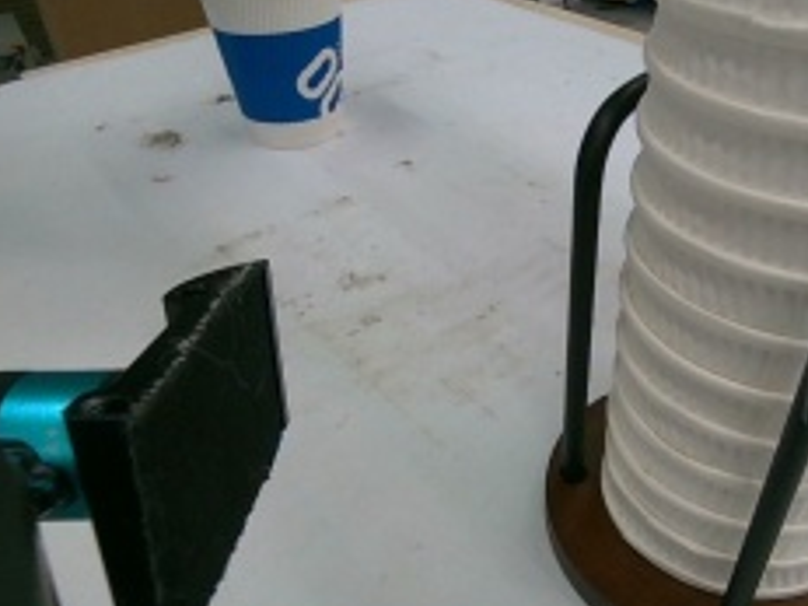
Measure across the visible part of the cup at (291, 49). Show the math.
Real size: about 6.5 cm
Edge pixels: (222, 49), (341, 49)
Size in pixels = 341 - 222 = 119 px
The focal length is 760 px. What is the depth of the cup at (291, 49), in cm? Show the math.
Distance from the camera = focal length * real size / size in pixels = 760 * 6.5 / 119 = 41.5 cm
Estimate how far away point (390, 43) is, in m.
0.593
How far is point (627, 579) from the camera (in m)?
0.206
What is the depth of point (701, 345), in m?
0.161
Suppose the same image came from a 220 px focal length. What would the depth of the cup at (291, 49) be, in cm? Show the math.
Distance from the camera = focal length * real size / size in pixels = 220 * 6.5 / 119 = 12.0 cm
